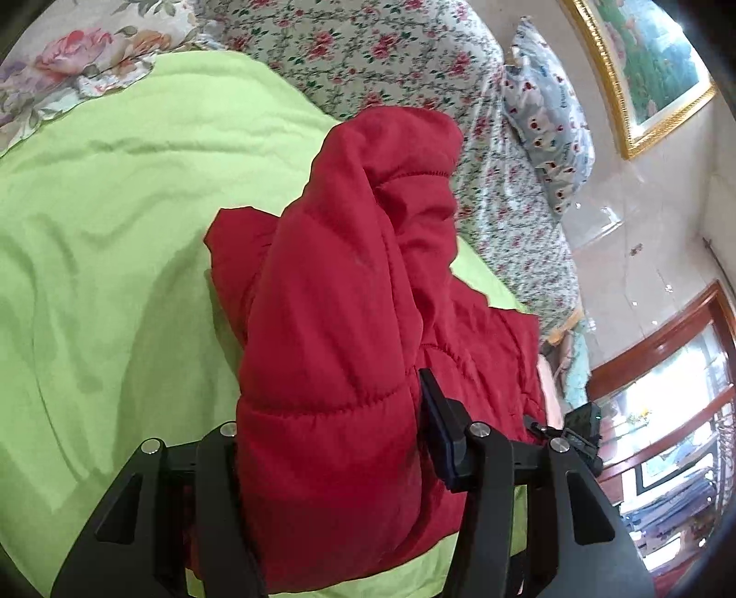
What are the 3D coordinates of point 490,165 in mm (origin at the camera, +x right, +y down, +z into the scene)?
(305, -306, 536)

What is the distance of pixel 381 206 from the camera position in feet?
0.402

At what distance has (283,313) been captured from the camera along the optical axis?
0.080 m

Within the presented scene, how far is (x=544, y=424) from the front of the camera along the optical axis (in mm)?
346

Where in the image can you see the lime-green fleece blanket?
(115,221)

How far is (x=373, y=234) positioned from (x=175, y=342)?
0.149 meters

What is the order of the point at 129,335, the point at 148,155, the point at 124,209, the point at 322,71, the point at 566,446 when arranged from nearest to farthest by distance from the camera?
1. the point at 566,446
2. the point at 129,335
3. the point at 124,209
4. the point at 148,155
5. the point at 322,71

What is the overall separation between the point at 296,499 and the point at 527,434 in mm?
403

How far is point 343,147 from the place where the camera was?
0.351ft

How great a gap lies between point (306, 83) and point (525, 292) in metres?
1.003

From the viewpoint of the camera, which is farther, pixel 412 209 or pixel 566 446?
pixel 412 209

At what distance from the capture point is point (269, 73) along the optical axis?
0.329 metres

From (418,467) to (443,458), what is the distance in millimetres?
19

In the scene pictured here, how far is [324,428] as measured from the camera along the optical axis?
72 millimetres

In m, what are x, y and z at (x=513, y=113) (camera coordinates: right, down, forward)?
(0.351, -0.415, 0.452)

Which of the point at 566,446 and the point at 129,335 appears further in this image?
the point at 129,335

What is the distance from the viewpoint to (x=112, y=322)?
0.130 m

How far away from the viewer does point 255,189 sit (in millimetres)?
281
